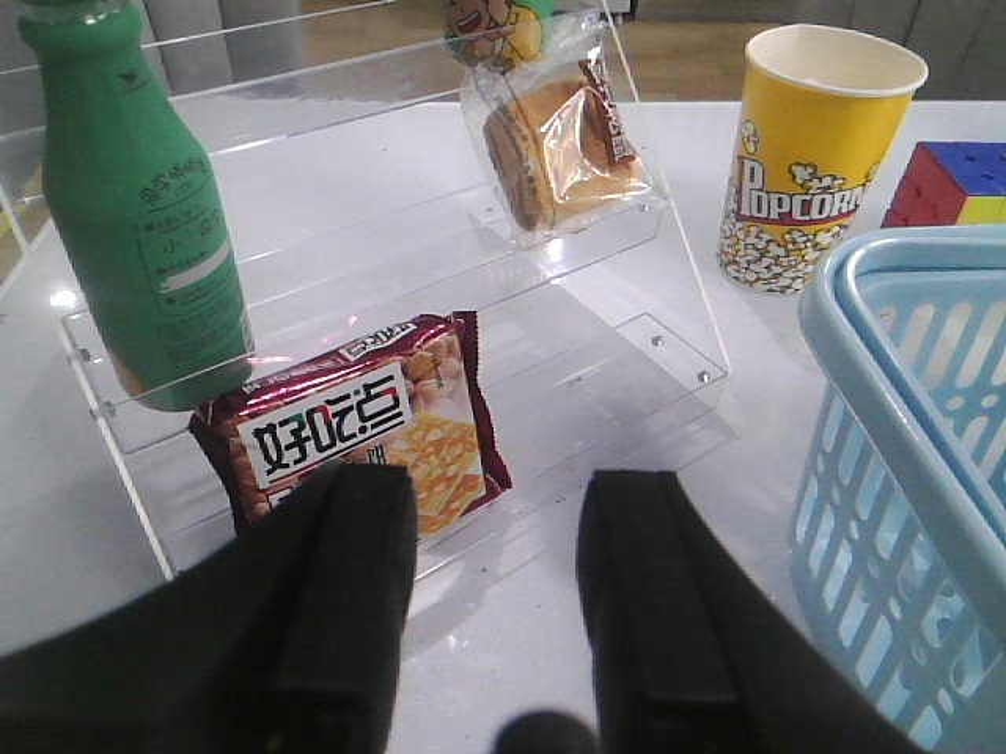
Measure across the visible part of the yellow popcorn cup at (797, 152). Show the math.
Real size ≈ 10.0 cm
Endpoints: (739, 122), (865, 187)
Size in the image = √((865 - 739)² + (187 - 122)²) = 142 px
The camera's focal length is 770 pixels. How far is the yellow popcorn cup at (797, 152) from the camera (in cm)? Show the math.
Distance from the camera = focal length · real size / size in the image = 770 · 10.0 / 142 = 54.2 cm
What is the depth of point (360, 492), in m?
0.11
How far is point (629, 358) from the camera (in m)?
0.56
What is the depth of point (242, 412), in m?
0.34
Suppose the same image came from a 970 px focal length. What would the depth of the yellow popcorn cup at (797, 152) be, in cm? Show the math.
Distance from the camera = focal length · real size / size in the image = 970 · 10.0 / 142 = 68.3 cm
